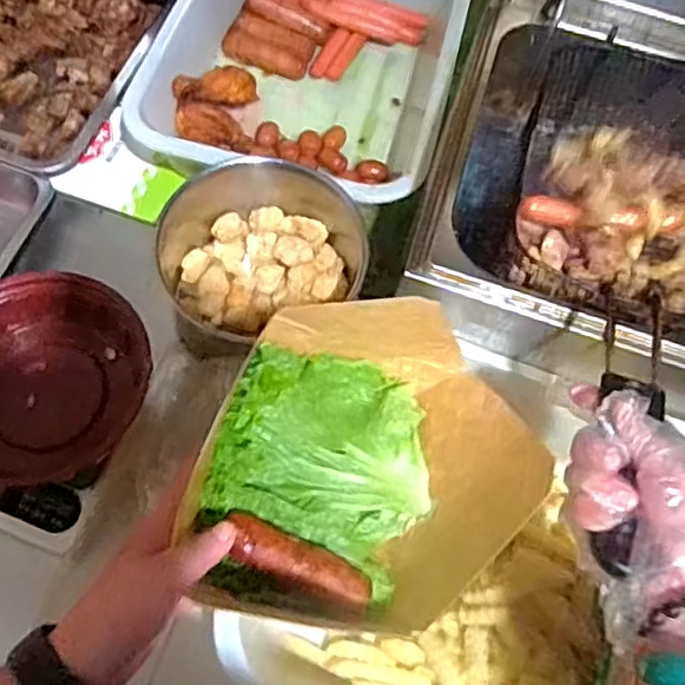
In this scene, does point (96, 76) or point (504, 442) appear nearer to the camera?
point (504, 442)

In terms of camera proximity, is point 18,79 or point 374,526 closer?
point 374,526

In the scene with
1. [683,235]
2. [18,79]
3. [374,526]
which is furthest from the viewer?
[18,79]

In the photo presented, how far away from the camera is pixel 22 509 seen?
1.794 ft

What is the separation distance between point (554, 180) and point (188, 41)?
16.07 inches

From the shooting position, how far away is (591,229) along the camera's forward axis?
1.955ft

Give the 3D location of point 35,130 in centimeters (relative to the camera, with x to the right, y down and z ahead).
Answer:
(-32.5, -22.5, 69.9)

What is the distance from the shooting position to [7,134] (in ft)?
2.292

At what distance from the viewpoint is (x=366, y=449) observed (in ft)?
1.662

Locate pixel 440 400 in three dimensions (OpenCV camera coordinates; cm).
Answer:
(6.8, 4.0, 51.4)

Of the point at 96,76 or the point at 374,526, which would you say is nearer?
the point at 374,526

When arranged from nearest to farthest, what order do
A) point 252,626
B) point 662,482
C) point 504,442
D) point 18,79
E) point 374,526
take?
point 662,482 → point 504,442 → point 374,526 → point 252,626 → point 18,79

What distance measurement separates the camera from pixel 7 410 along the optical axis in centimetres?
55.3

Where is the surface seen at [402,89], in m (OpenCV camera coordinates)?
(0.069, -0.296, 0.805)

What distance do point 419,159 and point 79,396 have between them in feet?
1.220

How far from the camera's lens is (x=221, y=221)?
0.655 m

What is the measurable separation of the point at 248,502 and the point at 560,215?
0.352m

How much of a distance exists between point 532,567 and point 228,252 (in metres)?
0.376

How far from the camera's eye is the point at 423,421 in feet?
1.691

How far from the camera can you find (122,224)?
0.686 metres

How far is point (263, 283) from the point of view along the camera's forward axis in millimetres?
649

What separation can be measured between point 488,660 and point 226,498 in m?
0.222

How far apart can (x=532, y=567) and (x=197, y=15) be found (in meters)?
0.620
